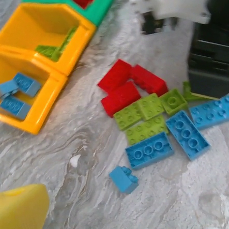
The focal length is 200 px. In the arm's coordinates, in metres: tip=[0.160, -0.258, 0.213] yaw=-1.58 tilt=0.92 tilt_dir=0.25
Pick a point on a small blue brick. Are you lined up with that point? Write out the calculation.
Small blue brick: pixel (124, 179)
Going straight down, the gripper lands at: (191, 206)
Error right in the picture ≈ -0.080 m
Error up in the picture ≈ 0.034 m
Picture right, in the arm's axes = (cos(yaw), sin(yaw)) = (cos(-1.58), sin(-1.58)) = (-0.009, -1.000)
Picture up, in the arm's axes = (-sin(yaw), cos(yaw)) = (1.000, -0.009)
Move = error right × picture right + error up × picture up = -0.080 × (-0.009, -1.000) + 0.034 × (1.000, -0.009) = (0.035, 0.080) m
New position = tip + move = (0.160, -0.258) + (0.035, 0.080) = (0.195, -0.178) m
Distance to move = √(0.035² + 0.080²) = 0.087 m
Lined up (within 0.02 m)? 0.087 ≥ 0.02, so no
